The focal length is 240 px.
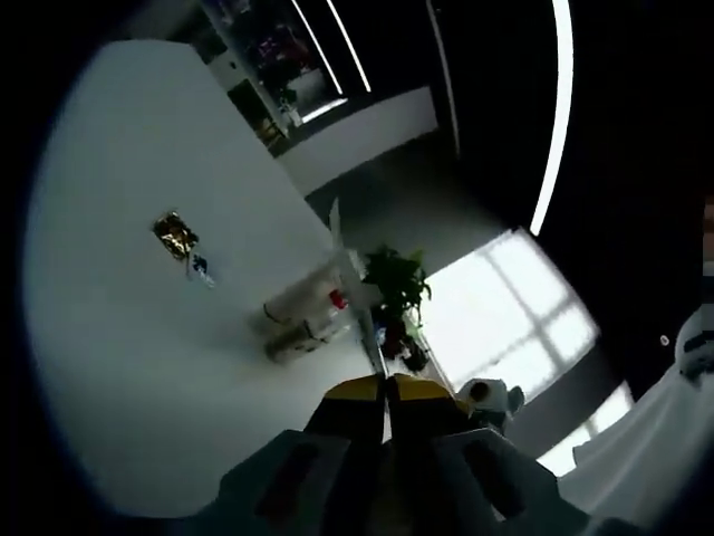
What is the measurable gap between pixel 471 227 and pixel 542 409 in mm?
2213

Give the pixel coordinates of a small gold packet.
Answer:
(176, 235)

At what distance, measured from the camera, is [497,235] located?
2559mm

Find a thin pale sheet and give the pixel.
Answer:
(355, 279)

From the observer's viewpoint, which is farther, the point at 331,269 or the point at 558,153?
the point at 558,153

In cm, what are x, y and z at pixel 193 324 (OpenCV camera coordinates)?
(-21.0, 5.6, 19.9)

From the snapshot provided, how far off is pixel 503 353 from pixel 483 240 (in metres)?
1.302

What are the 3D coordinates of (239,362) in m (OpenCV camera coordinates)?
(-0.176, 0.109, 0.242)

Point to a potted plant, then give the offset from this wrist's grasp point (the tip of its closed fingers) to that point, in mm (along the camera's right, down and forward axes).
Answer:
[396, 279], offset (76, -28, 932)

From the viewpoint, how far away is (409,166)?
10.990ft

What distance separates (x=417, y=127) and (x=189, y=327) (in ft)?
10.554

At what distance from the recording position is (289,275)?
1.779 ft

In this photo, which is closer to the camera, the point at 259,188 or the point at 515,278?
the point at 259,188

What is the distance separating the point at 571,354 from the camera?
1.732m

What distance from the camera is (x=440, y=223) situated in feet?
9.183

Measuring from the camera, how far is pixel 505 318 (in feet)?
7.063

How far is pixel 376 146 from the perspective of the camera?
2.696 meters

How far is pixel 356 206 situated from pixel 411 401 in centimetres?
335.3

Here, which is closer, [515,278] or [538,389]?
[538,389]

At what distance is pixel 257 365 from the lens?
272 mm
